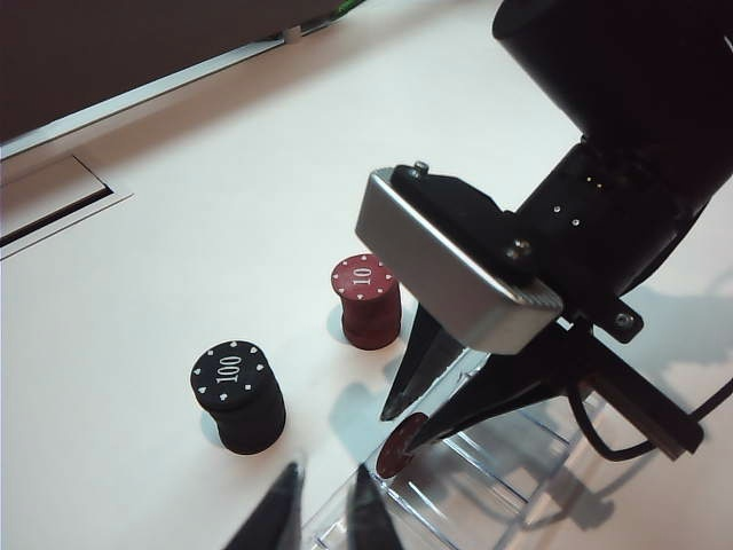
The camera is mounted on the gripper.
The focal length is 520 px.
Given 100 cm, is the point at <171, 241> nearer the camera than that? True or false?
true
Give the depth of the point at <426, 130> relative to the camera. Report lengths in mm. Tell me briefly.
From where the picture was taken, the point at <426, 130> is about 523 mm away.
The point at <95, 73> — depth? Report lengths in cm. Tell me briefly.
Measured from the camera, the point at <95, 73> is 52.7 cm away.
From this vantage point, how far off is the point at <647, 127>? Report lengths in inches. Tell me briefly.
The distance from the camera to the point at <647, 127> is 6.5 in.
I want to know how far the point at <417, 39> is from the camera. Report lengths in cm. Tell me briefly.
The camera is separated from the point at <417, 39> by 67.8 cm.
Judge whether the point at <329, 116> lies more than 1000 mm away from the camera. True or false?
false
